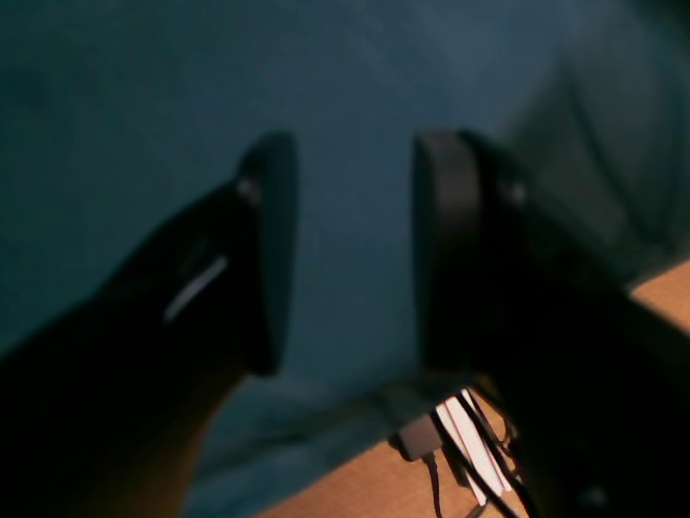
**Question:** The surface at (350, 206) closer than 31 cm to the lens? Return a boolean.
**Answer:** true

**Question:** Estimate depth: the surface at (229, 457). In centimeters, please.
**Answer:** roughly 20.1 cm

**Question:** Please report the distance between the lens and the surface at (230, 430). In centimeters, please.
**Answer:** roughly 20.1 cm

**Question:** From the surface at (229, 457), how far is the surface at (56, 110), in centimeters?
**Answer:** roughly 13.1 cm

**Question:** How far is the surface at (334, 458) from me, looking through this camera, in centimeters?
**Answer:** roughly 20.6 cm

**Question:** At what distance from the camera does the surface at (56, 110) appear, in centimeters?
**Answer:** roughly 19.0 cm

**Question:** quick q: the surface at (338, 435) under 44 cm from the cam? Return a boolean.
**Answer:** true

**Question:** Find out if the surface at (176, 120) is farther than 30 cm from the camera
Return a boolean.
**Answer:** false

